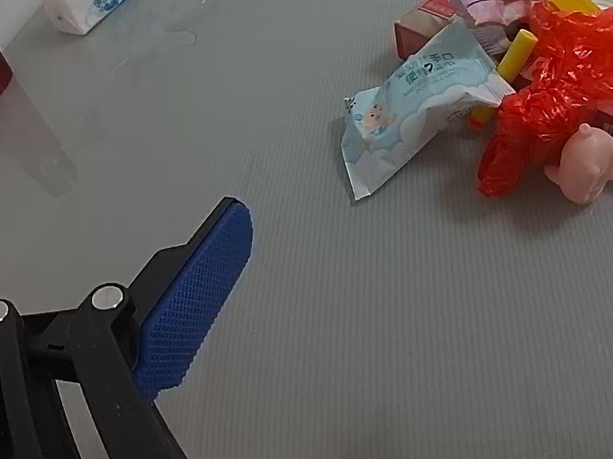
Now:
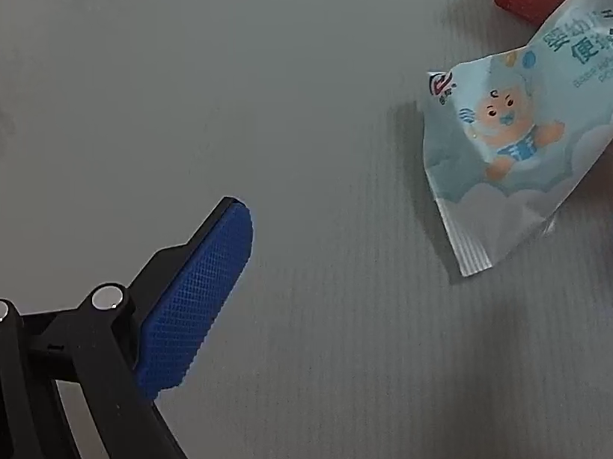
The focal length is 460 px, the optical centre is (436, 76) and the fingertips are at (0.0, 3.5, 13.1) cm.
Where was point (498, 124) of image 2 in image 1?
[373, 120]
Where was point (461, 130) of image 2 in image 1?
[355, 125]
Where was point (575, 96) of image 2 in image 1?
[404, 100]
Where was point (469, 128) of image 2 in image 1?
[358, 123]
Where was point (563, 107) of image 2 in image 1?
[398, 107]
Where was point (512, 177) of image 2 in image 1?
[373, 144]
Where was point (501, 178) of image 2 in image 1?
[369, 145]
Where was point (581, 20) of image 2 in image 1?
[415, 61]
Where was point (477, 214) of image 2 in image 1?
[362, 168]
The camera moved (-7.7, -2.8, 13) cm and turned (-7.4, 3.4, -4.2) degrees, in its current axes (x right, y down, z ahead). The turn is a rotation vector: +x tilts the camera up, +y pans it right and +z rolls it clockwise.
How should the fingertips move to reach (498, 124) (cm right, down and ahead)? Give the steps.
In image 1: (373, 120)
Lens distortion: small
With the camera's turn undone = (373, 120) rotated by (7.4, -3.4, 4.2) degrees = (344, 55)
Disparity in x = 344 - 498 = -154 px
Pixels from centre = 344 - 436 = -92 px
Depth = (focal length * move right - pixels from centre * move ahead) / disparity = (460 * (-7.7) - (-92) * 13) / (-154) = (-3542 - (-1196)) / (-154) = -2346 / (-154) = 15.2 cm
Right of the camera = (x - centre x) * depth / focal length = (498 - 436) * 15.2 / 460 = 2.0 cm
Down from the camera = (y - centre y) * depth / focal length = (124 - 76) * 15.2 / 460 = 1.6 cm
Offset = (right, down, depth) - fingertips = (2.0, 1.6, 15.2) - (0.0, 3.5, 13.1) = (2.0, -1.9, 2.1) cm
Between the fingers? no
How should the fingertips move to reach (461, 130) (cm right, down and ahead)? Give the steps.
In image 1: (355, 125)
Lens distortion: small
With the camera's turn undone = (355, 125) rotated by (7.4, -3.4, 4.2) degrees = (326, 59)
Disparity in x = 326 - 461 = -135 px
Pixels from centre = 326 - 436 = -110 px
Depth = (focal length * move right - pixels from centre * move ahead) / disparity = (460 * (-7.7) - (-110) * 13) / (-135) = (-3542 - (-1430)) / (-135) = -2112 / (-135) = 15.6 cm
Right of the camera = (x - centre x) * depth / focal length = (461 - 436) * 15.6 / 460 = 0.8 cm
Down from the camera = (y - centre y) * depth / focal length = (130 - 76) * 15.6 / 460 = 1.8 cm
Offset = (right, down, depth) - fingertips = (0.8, 1.8, 15.6) - (0.0, 3.5, 13.1) = (0.8, -1.7, 2.5) cm
Between the fingers? no
